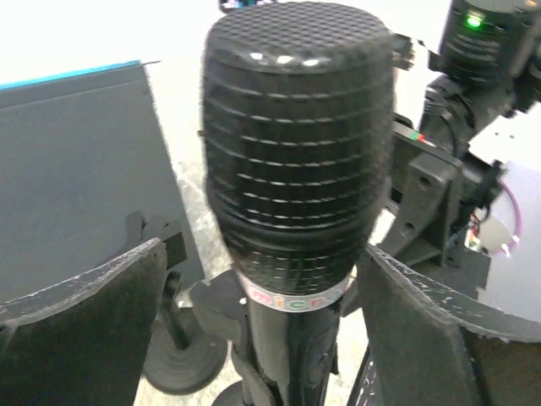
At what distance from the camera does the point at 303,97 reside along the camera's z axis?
75mm

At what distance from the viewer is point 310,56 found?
0.07 m

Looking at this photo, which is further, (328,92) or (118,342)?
(118,342)

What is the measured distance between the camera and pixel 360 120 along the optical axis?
81mm

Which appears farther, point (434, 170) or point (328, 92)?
point (434, 170)

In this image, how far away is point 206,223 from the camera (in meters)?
0.61

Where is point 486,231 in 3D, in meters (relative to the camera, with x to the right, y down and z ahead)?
(0.367, 0.048, 0.610)

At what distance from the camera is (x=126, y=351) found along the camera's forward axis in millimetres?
110

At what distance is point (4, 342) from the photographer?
60 mm

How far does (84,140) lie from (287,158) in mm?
375

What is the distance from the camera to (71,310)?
80mm

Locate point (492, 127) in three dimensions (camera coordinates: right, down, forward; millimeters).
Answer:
(304, -104, 491)

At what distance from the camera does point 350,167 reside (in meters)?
0.09

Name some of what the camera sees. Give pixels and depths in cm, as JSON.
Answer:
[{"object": "black microphone", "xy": [295, 144], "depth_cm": 8.0}]

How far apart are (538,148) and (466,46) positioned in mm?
686

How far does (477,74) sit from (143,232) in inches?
10.90

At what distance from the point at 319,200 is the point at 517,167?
31.53 inches

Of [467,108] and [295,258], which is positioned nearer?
[295,258]
